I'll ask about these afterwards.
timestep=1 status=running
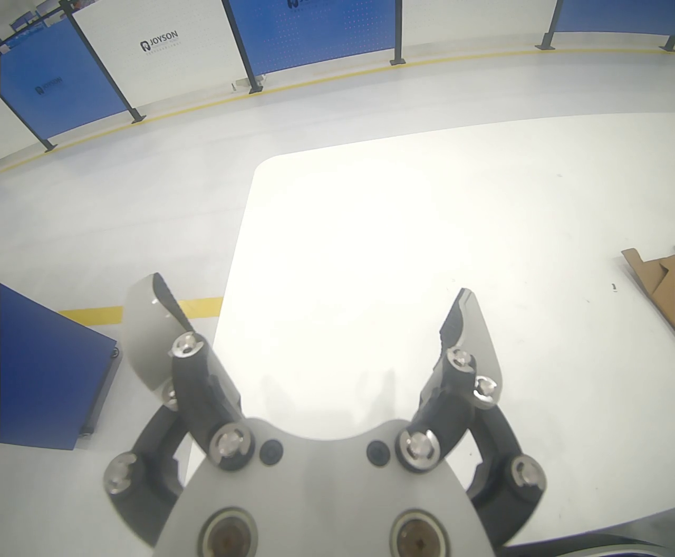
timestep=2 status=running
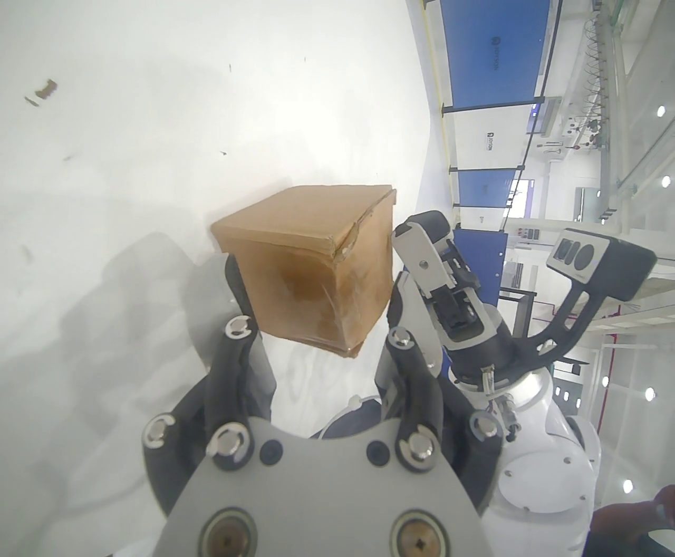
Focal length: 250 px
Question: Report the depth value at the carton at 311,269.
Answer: Approx. 12 cm

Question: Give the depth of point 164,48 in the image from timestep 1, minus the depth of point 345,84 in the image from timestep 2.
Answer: 204 cm

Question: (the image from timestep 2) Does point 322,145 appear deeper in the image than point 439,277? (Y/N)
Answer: Y

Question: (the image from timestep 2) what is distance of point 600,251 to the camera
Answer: Approx. 15 cm

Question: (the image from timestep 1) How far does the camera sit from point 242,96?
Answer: Approx. 264 cm

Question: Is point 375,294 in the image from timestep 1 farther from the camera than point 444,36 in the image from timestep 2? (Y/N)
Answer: N

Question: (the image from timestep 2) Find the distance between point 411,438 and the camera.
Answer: Approx. 6 cm

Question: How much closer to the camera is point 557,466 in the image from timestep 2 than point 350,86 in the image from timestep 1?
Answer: 215 cm

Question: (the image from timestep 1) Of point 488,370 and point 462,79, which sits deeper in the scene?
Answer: Point 462,79

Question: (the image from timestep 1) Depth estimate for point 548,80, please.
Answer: Approx. 190 cm

